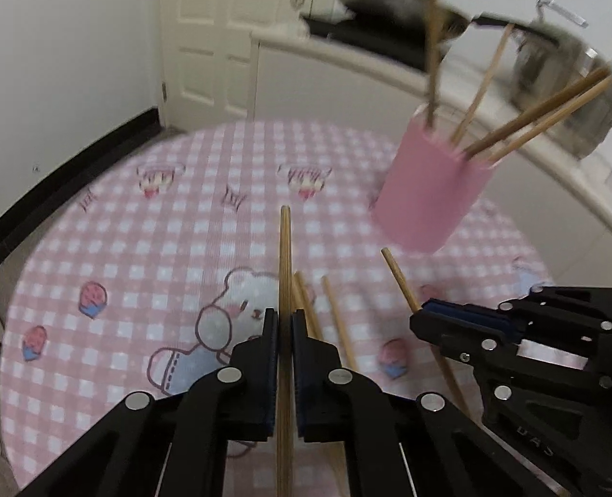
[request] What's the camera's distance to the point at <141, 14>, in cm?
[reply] I'd say 96.1 cm.
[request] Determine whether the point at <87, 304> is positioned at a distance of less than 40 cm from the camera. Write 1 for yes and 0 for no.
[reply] 1
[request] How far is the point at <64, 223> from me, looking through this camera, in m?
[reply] The camera is 0.216 m from the point at <64, 223>.
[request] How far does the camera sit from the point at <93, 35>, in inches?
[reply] The depth is 32.4 in.
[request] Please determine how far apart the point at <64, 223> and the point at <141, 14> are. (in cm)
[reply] 147.4 cm or so.
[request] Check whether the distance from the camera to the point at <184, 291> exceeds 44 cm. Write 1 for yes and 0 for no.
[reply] 0
